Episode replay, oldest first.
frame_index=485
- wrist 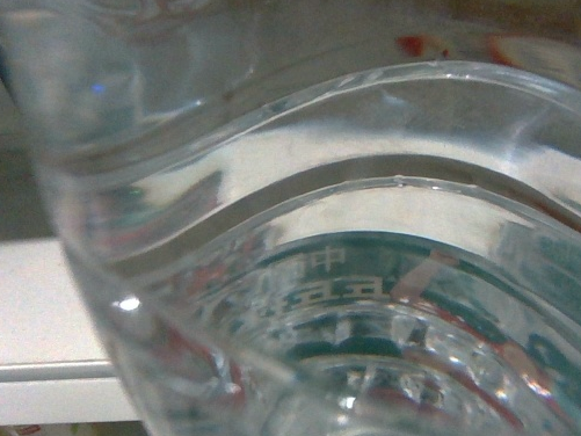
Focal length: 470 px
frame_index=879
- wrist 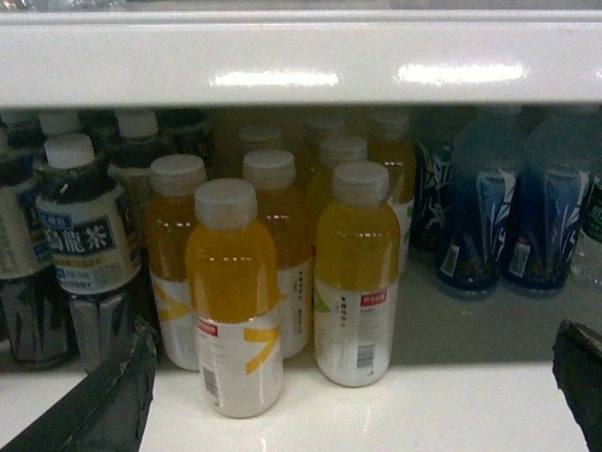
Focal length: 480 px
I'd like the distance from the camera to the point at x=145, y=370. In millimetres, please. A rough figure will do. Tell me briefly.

93mm, roughly.

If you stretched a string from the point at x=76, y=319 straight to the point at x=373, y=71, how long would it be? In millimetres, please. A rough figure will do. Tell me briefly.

The distance is about 303mm.

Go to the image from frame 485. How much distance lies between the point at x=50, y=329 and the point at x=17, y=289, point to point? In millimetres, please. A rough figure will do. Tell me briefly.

About 65mm apart.

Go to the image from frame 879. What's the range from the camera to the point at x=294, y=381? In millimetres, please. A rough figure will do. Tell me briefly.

It's roughly 414mm from the lens.

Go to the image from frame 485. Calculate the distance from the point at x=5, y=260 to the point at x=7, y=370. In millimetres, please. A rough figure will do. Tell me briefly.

Somewhere around 132mm.

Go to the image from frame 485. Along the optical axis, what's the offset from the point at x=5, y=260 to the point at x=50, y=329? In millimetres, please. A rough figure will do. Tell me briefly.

-81mm.

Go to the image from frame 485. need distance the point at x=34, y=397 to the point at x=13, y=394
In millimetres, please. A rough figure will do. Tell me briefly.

Roughly 12mm.

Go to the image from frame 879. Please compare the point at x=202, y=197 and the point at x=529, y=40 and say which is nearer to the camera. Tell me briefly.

The point at x=529, y=40 is the nearer one.

